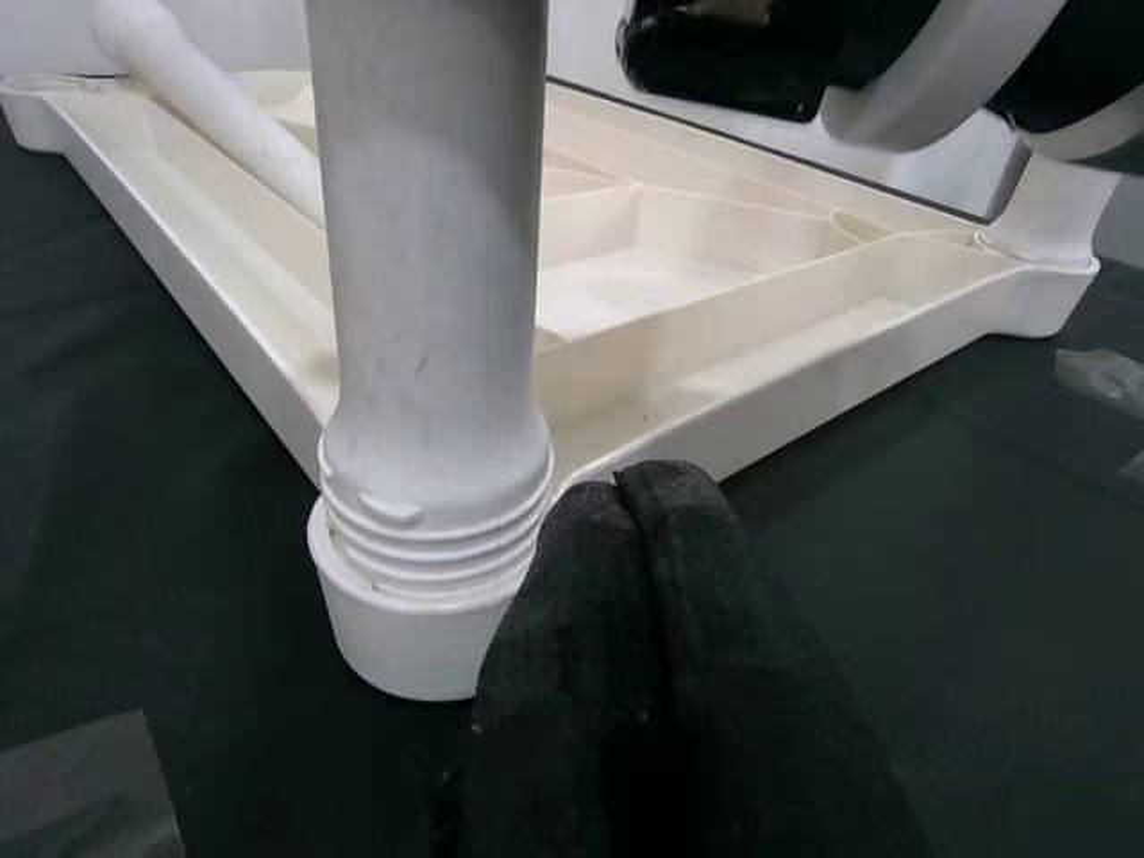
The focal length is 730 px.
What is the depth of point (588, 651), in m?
0.062
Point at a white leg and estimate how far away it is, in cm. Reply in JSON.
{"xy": [431, 508], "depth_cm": 11.2}
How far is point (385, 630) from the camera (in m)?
0.121
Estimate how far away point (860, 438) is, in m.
0.243
